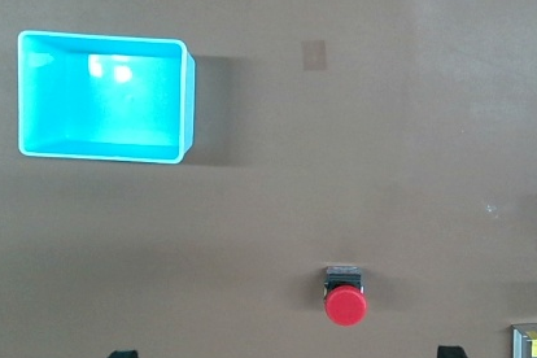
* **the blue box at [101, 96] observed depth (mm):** 511
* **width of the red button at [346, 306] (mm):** 38
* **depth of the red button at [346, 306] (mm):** 471
